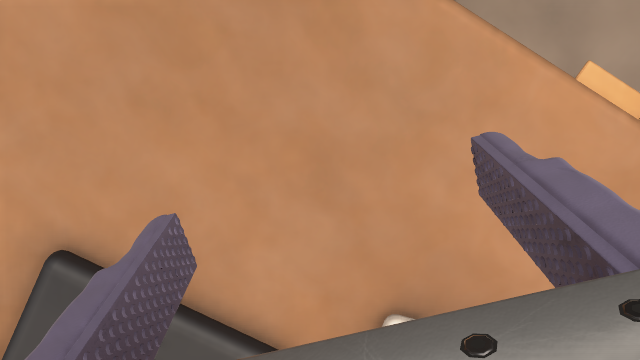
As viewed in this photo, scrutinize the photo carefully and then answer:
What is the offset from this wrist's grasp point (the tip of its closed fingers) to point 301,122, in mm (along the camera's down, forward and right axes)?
(-51, 175, -16)

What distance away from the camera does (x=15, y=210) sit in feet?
1.257

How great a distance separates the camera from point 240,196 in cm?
37.9

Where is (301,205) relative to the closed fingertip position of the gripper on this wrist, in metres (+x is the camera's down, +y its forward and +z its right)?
(0.010, 0.196, -0.017)

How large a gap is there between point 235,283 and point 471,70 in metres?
0.245

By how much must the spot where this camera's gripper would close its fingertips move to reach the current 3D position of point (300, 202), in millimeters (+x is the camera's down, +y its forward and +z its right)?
(8, 196, -18)

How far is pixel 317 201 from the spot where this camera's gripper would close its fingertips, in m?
0.195

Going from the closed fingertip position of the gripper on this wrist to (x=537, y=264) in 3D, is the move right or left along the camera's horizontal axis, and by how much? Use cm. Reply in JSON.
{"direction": "right", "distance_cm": 5.6}

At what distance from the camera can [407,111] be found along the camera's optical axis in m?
0.358

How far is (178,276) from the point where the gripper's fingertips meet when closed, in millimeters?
59

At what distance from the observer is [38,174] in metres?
0.373

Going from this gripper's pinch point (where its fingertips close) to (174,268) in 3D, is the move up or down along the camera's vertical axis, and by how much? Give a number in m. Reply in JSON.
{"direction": "down", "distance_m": 0.022}

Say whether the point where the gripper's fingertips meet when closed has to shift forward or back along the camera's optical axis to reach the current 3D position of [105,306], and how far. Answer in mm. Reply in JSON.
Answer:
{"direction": "back", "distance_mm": 56}

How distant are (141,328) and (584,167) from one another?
344 mm

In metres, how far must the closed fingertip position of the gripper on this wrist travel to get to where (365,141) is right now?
0.186

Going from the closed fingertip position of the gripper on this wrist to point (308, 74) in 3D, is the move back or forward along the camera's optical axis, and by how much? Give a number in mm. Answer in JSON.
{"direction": "forward", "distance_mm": 163}

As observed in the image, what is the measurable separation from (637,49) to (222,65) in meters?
1.117

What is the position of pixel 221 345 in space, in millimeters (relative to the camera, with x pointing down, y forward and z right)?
(133, 397, -79)

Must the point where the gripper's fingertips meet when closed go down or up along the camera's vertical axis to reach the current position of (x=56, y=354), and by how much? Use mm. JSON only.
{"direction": "down", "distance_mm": 30}

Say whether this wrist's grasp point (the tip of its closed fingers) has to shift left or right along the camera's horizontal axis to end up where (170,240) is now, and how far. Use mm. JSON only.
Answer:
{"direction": "left", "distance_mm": 55}
